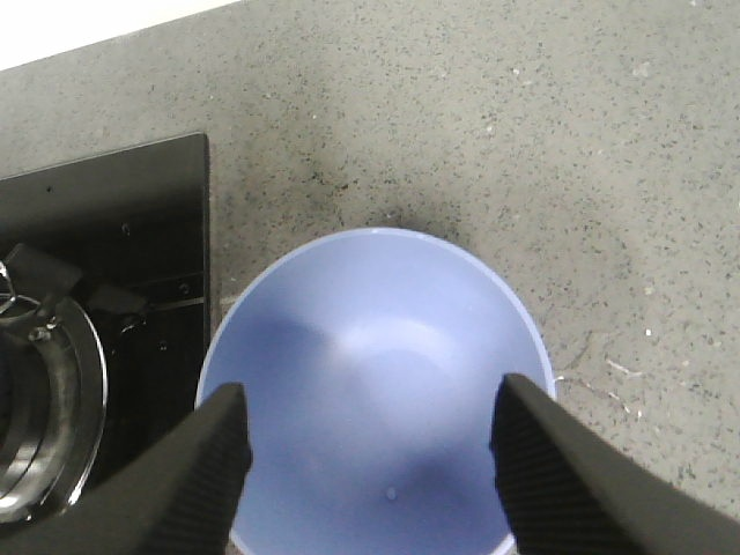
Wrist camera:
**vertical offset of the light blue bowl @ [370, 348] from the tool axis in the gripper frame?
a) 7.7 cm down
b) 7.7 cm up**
a

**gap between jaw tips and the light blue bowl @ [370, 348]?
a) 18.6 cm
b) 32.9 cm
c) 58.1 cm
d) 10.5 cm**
a

